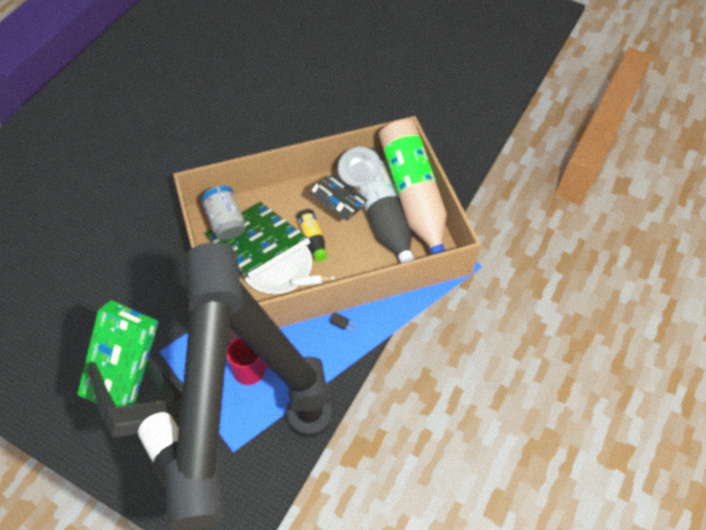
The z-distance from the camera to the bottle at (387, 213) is 1.63m.
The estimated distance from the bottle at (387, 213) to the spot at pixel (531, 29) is 0.87m.
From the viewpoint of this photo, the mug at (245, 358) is 1.52m away.
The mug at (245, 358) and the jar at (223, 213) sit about 0.33m from each other.
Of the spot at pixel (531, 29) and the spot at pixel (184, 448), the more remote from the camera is the spot at pixel (531, 29).
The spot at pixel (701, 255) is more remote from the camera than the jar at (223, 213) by 1.11m.
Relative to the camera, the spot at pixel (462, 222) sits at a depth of 1.60m.
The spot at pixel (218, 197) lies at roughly 1.59m from the camera.
